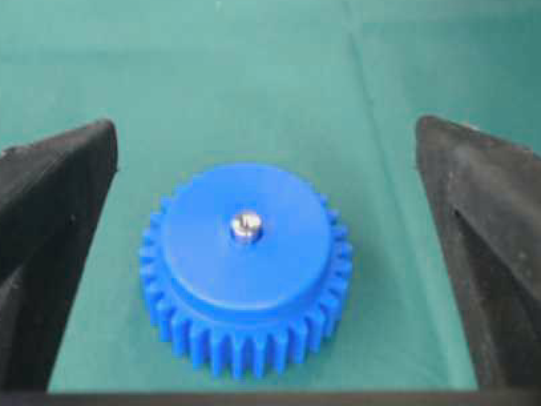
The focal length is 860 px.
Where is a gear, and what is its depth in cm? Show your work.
Pixel: (246, 253)
Edges: (140, 270), (351, 270)
Size in pixels = 351 - 140 = 211 px
True size ≈ 8.8 cm
Distance = focal length × true size / size in pixels = 860 × 8.8 / 211 = 35.9 cm
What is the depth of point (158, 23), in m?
0.488
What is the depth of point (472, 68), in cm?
47.8
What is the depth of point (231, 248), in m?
0.349
